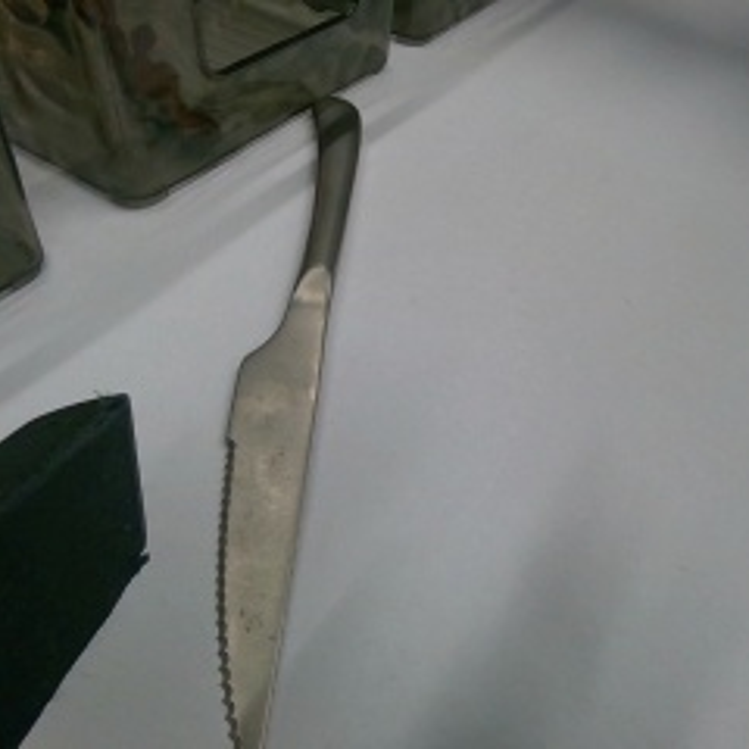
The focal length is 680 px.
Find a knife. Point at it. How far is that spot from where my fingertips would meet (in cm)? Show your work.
Where the fingertips would meet: at (466, 419), depth ≈ 11.4 cm
Knife: at (279, 385), depth ≈ 17.4 cm
Ahead = object depth − fingertip depth = 17.4 − 11.4 = 6.0 cm
Right of the fingertips ≈ -4.3 cm
Down from the fingertips ≈ -0.5 cm
Straight-line distance = √(ahead² + right² + down²) = √(6.0² + (-4.3)² + (-0.5)²) = 7.4 cm
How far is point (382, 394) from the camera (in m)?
0.178
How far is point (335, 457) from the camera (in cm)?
16.3
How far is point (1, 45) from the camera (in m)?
0.200
